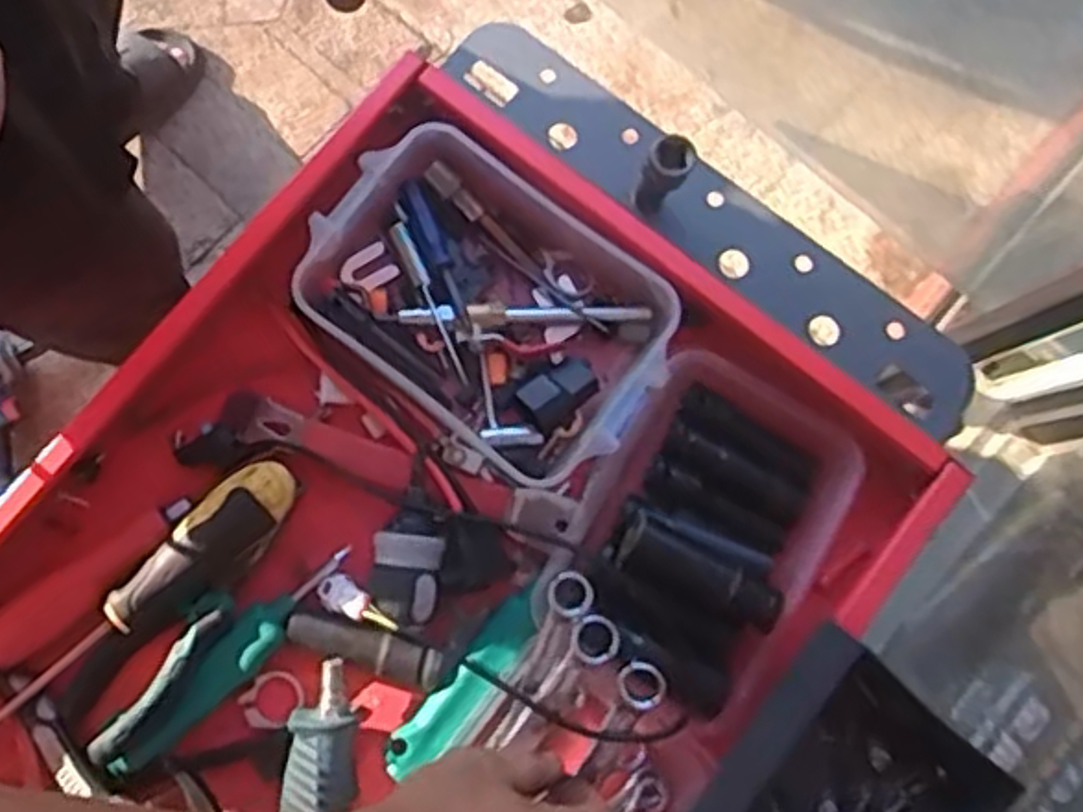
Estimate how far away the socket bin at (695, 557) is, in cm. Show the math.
Edges: (792, 399), (611, 663)
Physical size ~ 16.2 cm
Apparent size = sqrt((792 - 611)**2 + (663 - 399)**2) = 320 px
Focal length ~ 1040 px
Depth = focal length * physical size / apparent size = 1040 * 16.2 / 320 = 52.6 cm
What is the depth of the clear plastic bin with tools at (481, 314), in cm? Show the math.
Edges: (312, 215), (619, 444)
Physical size ~ 20.4 cm
Apparent size = sqrt((619 - 312)**2 + (444 - 215)**2) = 383 px
Depth = focal length * physical size / apparent size = 1040 * 20.4 / 383 = 55.4 cm
